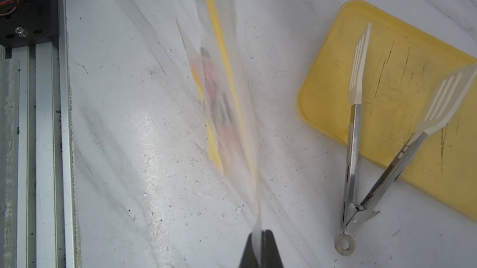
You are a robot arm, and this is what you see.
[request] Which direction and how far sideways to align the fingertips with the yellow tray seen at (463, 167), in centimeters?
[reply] Right: 28.3 cm.
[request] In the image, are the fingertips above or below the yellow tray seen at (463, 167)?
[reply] Below.
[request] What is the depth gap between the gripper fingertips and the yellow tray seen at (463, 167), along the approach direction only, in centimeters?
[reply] Approximately 16.8 cm.
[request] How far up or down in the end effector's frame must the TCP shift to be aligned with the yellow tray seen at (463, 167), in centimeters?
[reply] Down: 8.3 cm.
